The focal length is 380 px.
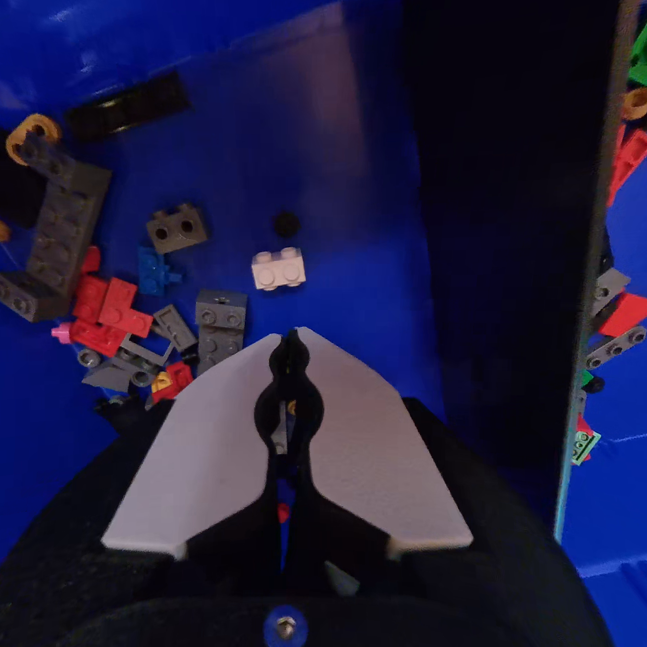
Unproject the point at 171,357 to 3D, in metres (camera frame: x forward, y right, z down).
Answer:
(0.144, -0.060, 0.014)

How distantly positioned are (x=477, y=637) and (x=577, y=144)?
6.5 cm

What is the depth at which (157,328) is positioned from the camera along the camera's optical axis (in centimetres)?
13.5

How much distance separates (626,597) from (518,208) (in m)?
0.15

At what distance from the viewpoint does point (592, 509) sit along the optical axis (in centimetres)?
16.2

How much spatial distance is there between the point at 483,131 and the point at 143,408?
13.9 cm

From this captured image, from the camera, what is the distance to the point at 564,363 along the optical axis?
0.07 m

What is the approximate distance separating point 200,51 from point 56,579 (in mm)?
121

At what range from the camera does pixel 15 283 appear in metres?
0.11

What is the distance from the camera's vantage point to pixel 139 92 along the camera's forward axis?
10.6 centimetres

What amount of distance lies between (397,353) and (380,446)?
0.08m

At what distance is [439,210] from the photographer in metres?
0.12

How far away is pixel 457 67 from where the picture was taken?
8.6 cm

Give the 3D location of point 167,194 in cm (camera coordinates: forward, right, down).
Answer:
(12.0, -4.9, -3.9)

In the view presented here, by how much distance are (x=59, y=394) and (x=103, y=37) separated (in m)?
0.10

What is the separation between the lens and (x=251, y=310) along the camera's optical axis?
14.0 centimetres

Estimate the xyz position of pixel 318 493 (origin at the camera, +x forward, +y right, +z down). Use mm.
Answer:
(69, -1, 32)

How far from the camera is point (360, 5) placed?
108 mm
